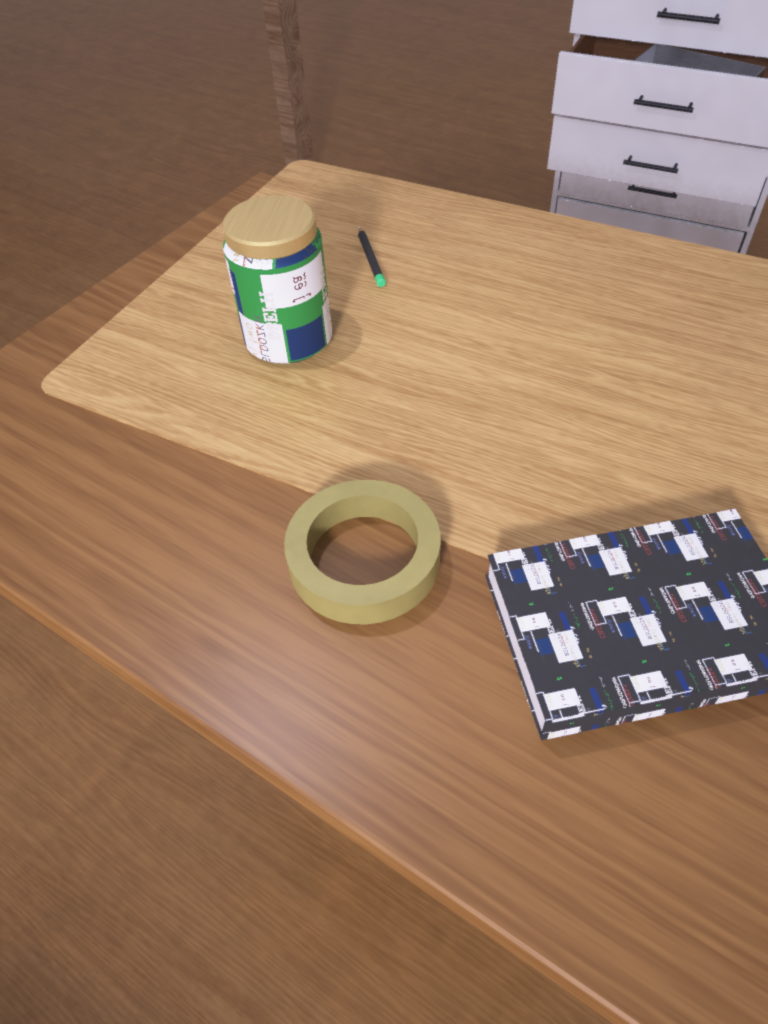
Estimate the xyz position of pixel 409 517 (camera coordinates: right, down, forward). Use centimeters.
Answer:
(1.8, 0.4, 53.1)

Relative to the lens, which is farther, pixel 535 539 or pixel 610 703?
pixel 535 539

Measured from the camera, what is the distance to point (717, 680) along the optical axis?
44.1 centimetres

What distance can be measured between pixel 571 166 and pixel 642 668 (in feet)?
5.848

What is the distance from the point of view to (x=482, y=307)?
71.2cm

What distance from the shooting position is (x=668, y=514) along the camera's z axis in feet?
1.804

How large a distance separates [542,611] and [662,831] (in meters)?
0.138

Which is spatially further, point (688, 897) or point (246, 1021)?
point (246, 1021)

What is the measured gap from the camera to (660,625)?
46.5 cm

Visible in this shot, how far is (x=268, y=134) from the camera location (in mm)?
2811

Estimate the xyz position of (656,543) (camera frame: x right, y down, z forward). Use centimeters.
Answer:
(18.0, 2.1, 50.4)

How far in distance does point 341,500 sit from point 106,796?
1.001 m

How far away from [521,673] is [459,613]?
5.8 cm

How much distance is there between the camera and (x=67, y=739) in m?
1.359

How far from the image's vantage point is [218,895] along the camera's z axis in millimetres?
1188

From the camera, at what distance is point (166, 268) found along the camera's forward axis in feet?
2.546

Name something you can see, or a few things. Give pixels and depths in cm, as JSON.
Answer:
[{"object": "jar", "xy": [278, 277], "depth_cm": 59.8}]
